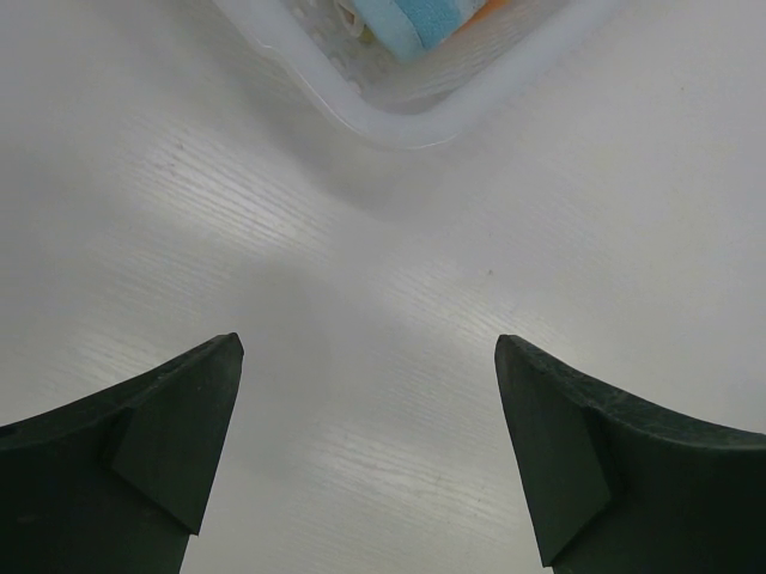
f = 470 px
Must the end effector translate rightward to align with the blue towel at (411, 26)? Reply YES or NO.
YES
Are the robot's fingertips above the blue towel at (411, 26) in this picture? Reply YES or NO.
NO.
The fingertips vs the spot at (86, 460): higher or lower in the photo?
The fingertips are higher in the photo.
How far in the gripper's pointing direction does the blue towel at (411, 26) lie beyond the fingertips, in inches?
About 5.6 in along the axis.
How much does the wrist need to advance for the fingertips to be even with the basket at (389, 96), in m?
About 0.174 m along the axis.
